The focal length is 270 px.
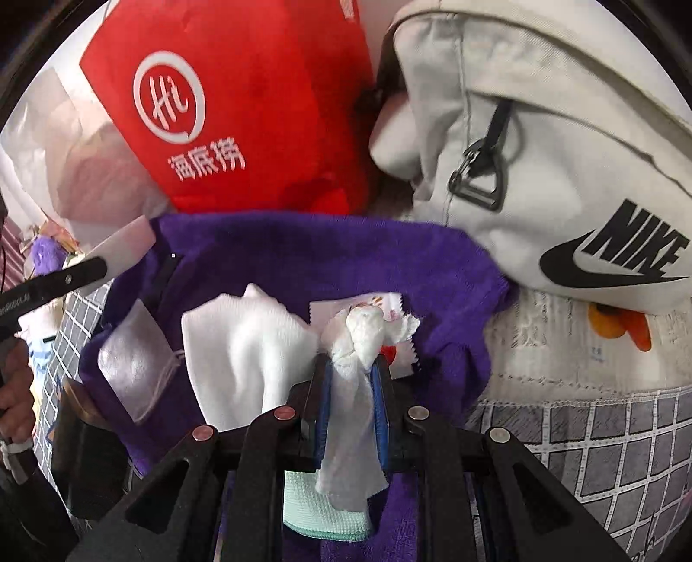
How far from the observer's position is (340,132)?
0.492 feet

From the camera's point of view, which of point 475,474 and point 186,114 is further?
point 186,114

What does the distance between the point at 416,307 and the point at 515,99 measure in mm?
128

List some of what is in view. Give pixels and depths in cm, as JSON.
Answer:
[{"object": "knotted white cloth", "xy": [359, 346], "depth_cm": 11.8}, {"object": "grey Nike bag", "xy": [562, 173], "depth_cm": 9.0}, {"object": "mint green cloth", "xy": [322, 515], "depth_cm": 9.0}, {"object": "small printed sachet", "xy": [404, 366], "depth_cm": 14.1}]

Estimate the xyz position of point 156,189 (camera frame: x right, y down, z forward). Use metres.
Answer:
(-0.241, -0.129, 0.244)

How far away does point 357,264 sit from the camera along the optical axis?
0.180m

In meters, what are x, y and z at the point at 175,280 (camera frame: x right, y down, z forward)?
(-0.176, -0.014, 0.225)

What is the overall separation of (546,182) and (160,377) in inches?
11.44

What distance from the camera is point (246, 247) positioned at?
8.53 inches

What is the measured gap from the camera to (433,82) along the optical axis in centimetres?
10.3

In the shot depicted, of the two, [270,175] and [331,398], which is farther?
[270,175]

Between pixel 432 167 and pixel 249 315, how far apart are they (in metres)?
0.133

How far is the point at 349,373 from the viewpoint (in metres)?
0.110

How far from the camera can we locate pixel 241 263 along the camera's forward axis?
8.44 inches

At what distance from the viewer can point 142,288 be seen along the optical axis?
0.734ft

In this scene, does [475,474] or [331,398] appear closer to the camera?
[475,474]

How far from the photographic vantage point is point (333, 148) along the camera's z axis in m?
0.151

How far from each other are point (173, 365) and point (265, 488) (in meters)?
0.173
